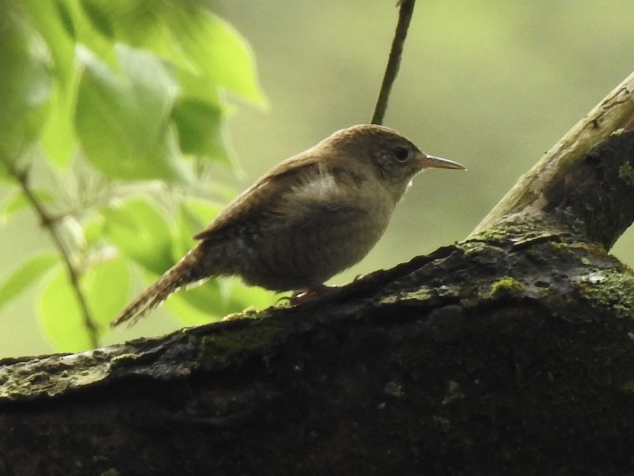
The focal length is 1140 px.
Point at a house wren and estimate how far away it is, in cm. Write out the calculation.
Pixel: (304, 216)
Edges: (113, 322), (422, 152)
Apparent span = sqrt((422 - 113)^2 + (322 - 152)^2) = 353 px
Real span: about 11.7 cm
Depth = focal length * real span / apparent span = 1140 * 11.7 / 353 = 37.8 cm
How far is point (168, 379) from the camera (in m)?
0.302
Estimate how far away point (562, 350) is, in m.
0.298
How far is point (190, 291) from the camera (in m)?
0.387
